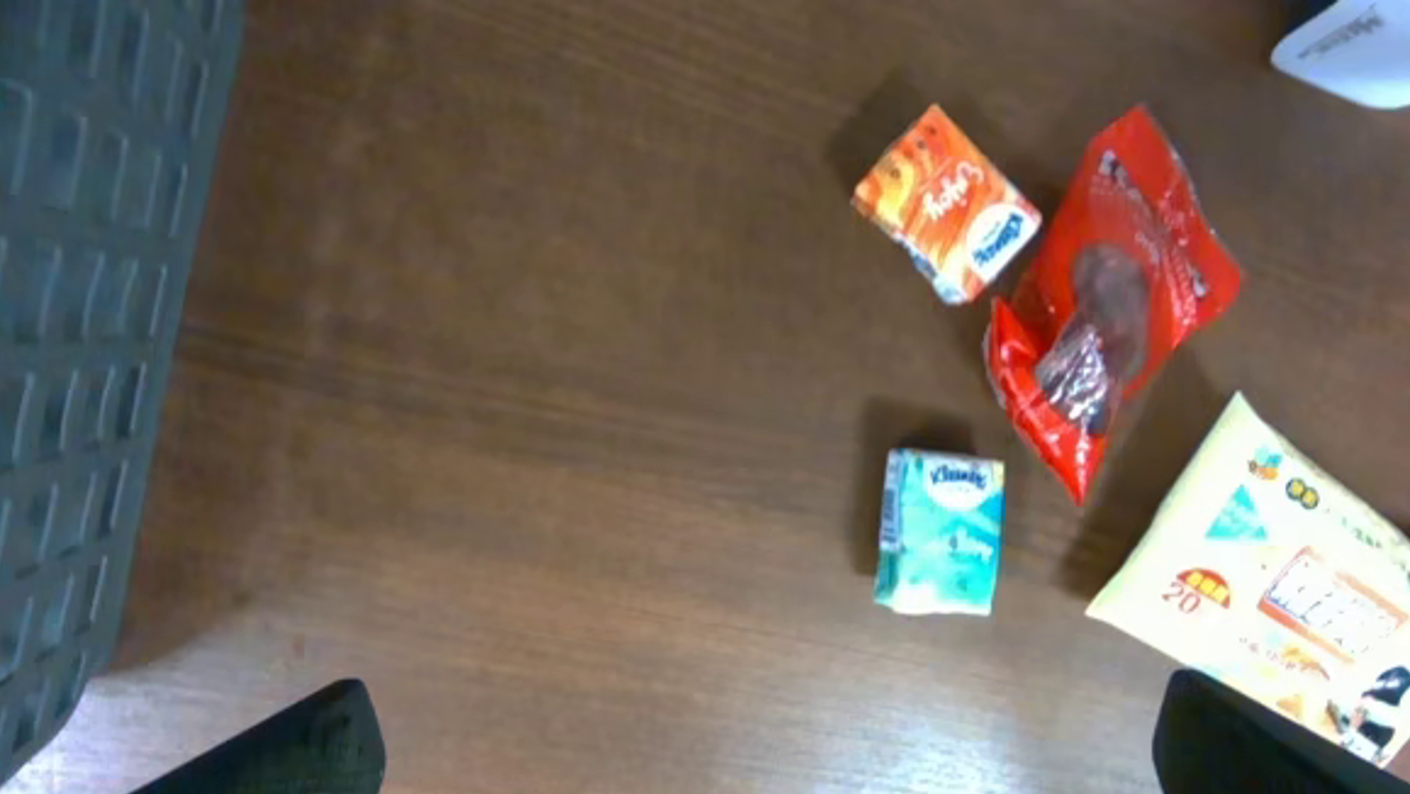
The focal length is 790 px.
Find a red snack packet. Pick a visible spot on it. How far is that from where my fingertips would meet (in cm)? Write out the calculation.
Where the fingertips would meet: at (765, 720), depth ≈ 9.5 cm
Red snack packet: at (1131, 278), depth ≈ 36.6 cm
Ahead = object depth - fingertip depth = 36.6 - 9.5 = 27.1 cm
Right of the fingertips ≈ 16.7 cm
Down from the fingertips ≈ -10.9 cm
Total distance = √(ahead² + right² + down²) = √(27.1² + 16.7² + (-10.9)²) = 33.6 cm
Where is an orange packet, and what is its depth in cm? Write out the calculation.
Pixel: (936, 196)
Edge pixels: (887, 148), (1002, 267)
Size in pixels = √((1002 - 887)² + (267 - 148)²) = 165 px
True size ≈ 7.4 cm
Depth = focal length · true size / size in pixels = 790 · 7.4 / 165 = 35.4 cm
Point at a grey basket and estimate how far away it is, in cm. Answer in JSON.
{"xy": [115, 69], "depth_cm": 23.7}
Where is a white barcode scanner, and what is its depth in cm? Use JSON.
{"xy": [1386, 52], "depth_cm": 37.5}
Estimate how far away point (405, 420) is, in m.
0.346
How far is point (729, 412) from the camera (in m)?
0.373
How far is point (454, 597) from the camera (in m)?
0.357
